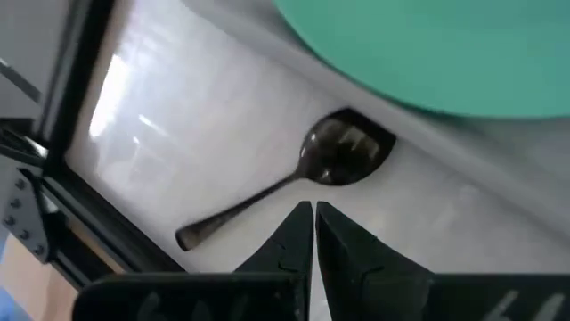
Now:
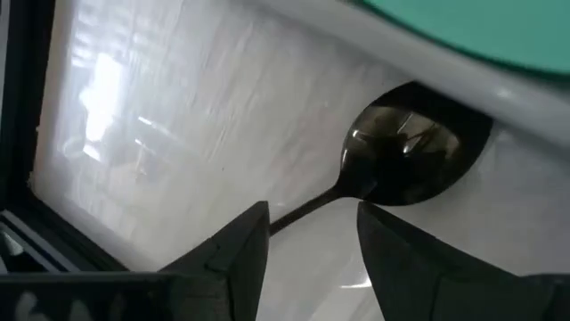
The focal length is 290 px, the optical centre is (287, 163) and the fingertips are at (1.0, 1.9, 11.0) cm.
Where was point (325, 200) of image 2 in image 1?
[290, 180]
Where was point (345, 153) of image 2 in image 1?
[303, 148]
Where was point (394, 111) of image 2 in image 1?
[341, 126]
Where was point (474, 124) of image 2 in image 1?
[386, 136]
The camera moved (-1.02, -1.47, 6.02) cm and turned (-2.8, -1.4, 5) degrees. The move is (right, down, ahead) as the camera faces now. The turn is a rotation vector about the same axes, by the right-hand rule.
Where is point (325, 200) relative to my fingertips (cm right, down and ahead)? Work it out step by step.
Match in image 1: (290, 180)
Lens distortion: small
Corrected for the turn = (290, 180) rotated by (2.8, 1.4, -5) degrees = (298, 165)
Disparity in y = 165 - 200 = -35 px
Pixels from centre = 165 - 163 = 2 px
Depth = (focal length * move down - pixels from centre * move ahead) / disparity = (290 * (-1.47) - 2 * 6.02) / (-35) = (-426.3 - 12.04) / (-35) = -438.34 / (-35) = 12.5 cm
Right of the camera = (x - centre x) * depth / focal length = (325 - 287) * 12.5 / 290 = 1.6 cm
Down from the camera = (y - centre y) * depth / focal length = (200 - 163) * 12.5 / 290 = 1.6 cm
Offset = (right, down, depth) - fingertips = (1.6, 1.6, 12.5) - (1.0, 1.9, 11.0) = (0.6, -0.3, 1.5) cm
If I closed now, would that point be between the fingertips? no
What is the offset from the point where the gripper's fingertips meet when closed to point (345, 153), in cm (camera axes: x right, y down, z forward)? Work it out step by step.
Match in image 1: (303, 148)
Lens distortion: small
Corrected for the turn = (303, 148) rotated by (2.8, 1.4, -5) degrees = (308, 132)
Disparity in x = 308 - 345 = -37 px
Pixels from centre = 308 - 287 = 21 px
Depth = (focal length * move right - pixels from centre * move ahead) / disparity = (290 * (-1.02) - 21 * 6.02) / (-37) = (-295.8 - 126.42) / (-37) = -422.22 / (-37) = 11.4 cm
Right of the camera = (x - centre x) * depth / focal length = (345 - 287) * 11.4 / 290 = 2.3 cm
Down from the camera = (y - centre y) * depth / focal length = (153 - 163) * 11.4 / 290 = -0.4 cm
Offset = (right, down, depth) - fingertips = (2.3, -0.4, 11.4) - (1.0, 1.9, 11.0) = (1.3, -2.3, 0.4) cm
If I closed now, would that point be between the fingertips? no
